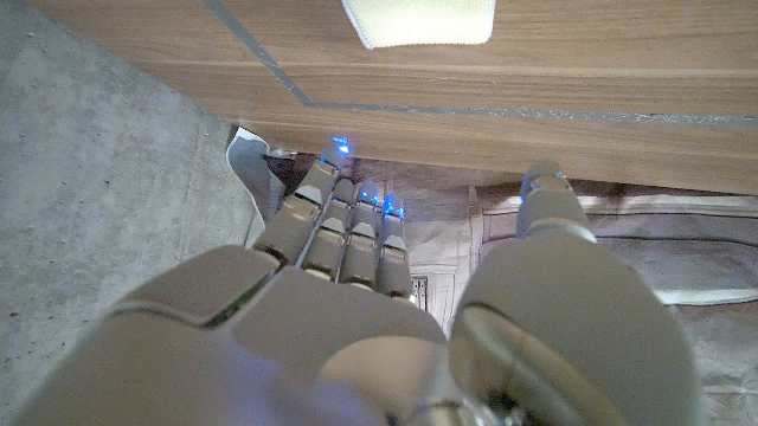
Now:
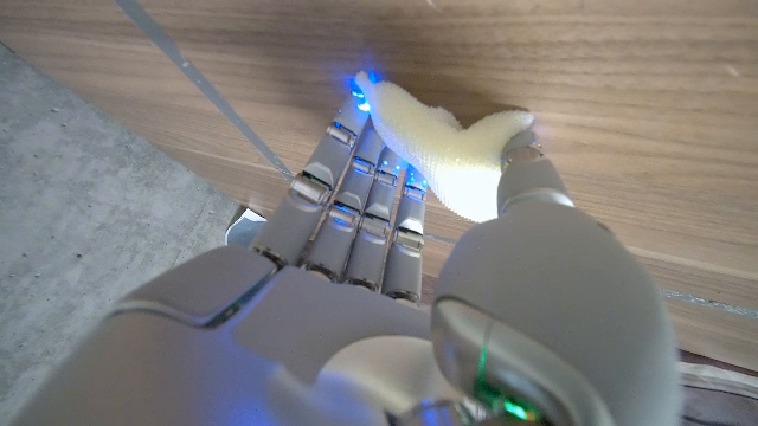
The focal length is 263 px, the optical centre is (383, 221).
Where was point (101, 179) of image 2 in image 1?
[98, 106]
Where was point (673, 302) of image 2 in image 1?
[624, 127]
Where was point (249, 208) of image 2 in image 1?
[241, 127]
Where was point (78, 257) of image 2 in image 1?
[107, 183]
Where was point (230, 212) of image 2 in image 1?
[224, 133]
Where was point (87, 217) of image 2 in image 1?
[100, 145]
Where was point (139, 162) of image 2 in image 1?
[126, 87]
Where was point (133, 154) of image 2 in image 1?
[117, 78]
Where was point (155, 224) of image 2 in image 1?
[161, 149]
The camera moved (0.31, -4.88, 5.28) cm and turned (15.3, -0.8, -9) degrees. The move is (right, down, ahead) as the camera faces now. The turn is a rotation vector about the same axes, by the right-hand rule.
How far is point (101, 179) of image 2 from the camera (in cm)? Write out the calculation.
In image 1: (98, 106)
Lens distortion: small, but non-square pixels can throw off triangulation
Depth by eye ≈ 32.5 cm
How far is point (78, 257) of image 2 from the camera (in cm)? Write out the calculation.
In image 1: (107, 183)
Lens distortion: small
With the camera's turn undone = (107, 183) rotated by (-15.3, 0.8, 9) degrees = (124, 212)
Disparity in x = 124 − 78 = 46 px
Pixels from centre = 124 − 383 = -259 px
Depth = (focal length × move right − pixels from centre × move ahead) / disparity = (263 × 0.31 − (-259) × 5.28) / 46 = (81.53 − (-1367.52)) / 46 = 1449.05 / 46 = 31.5 cm
